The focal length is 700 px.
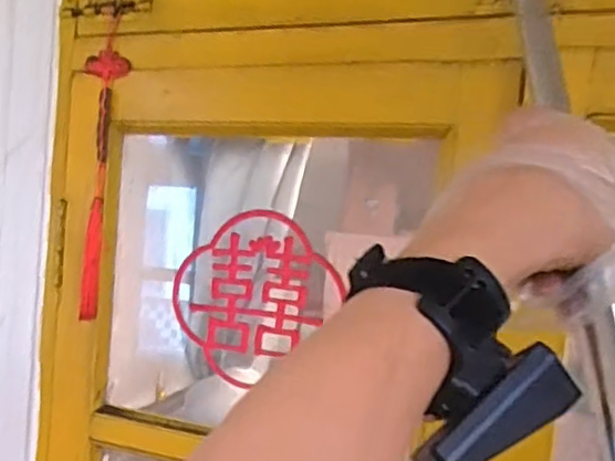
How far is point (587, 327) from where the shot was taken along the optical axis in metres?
0.364

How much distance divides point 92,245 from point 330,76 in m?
0.326

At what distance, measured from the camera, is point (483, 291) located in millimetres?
296

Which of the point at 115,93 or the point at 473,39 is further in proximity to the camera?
the point at 115,93

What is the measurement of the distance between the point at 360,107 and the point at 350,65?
4.5 cm

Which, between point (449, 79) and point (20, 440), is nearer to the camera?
point (449, 79)

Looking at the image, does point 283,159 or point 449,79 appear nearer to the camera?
point 449,79

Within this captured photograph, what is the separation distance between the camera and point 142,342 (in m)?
0.833

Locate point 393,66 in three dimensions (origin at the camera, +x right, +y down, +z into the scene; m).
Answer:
(0.079, -0.162, 0.747)

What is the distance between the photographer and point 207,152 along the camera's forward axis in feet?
2.784

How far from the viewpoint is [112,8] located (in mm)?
816

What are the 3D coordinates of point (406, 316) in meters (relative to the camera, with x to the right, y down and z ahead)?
(0.036, 0.034, 0.280)

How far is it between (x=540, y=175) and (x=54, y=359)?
63.8cm

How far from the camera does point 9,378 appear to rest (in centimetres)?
81.2

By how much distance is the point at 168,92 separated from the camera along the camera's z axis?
0.785m

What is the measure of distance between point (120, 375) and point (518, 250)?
0.616 metres

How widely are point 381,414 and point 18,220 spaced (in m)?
0.689

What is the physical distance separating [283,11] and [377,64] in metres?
0.122

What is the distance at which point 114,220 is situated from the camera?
2.657 feet

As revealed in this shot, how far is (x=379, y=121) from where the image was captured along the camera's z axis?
753mm

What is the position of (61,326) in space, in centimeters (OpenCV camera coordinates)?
(-30.0, 11.7, 80.6)
